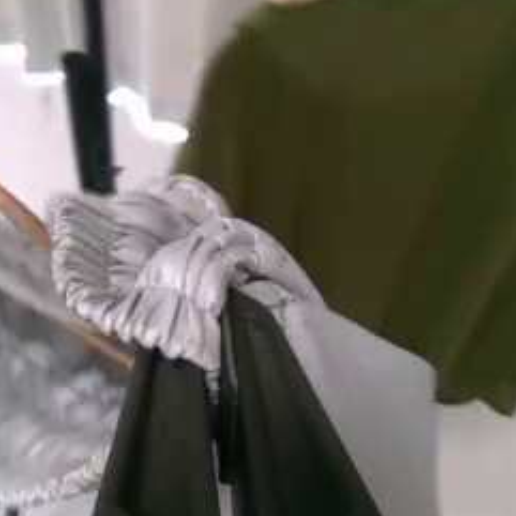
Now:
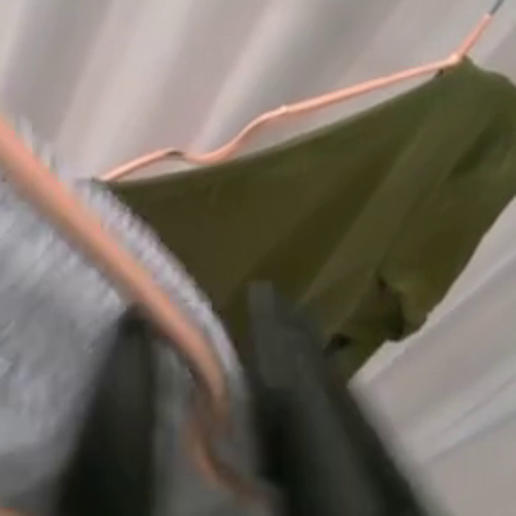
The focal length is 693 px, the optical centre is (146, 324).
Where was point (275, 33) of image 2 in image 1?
out of view
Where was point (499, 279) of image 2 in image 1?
out of view
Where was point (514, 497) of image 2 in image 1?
out of view
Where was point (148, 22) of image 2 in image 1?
out of view
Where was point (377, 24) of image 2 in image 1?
out of view
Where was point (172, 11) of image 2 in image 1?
out of view
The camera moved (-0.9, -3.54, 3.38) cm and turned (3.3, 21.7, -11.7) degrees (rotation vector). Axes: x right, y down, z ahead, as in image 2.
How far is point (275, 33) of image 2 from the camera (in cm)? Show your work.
In image 1: out of view, so can't triangulate
Depth by eye: about 100.5 cm
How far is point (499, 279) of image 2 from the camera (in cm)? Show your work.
In image 1: out of view, so can't triangulate
Depth by eye: about 99.1 cm
